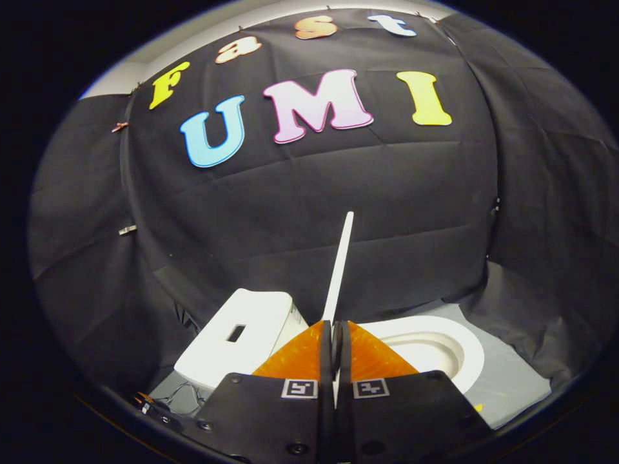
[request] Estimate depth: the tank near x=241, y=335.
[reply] It's 43.8cm away.
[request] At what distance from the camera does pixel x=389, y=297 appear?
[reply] It's 97.1cm away.
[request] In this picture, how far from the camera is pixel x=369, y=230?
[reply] Its depth is about 82.1cm.
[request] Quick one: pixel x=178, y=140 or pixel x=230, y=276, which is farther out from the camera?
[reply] Probably pixel x=230, y=276.
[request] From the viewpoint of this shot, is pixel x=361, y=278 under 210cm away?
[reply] yes
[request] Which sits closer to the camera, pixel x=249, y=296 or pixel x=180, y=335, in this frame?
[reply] Should be pixel x=249, y=296.
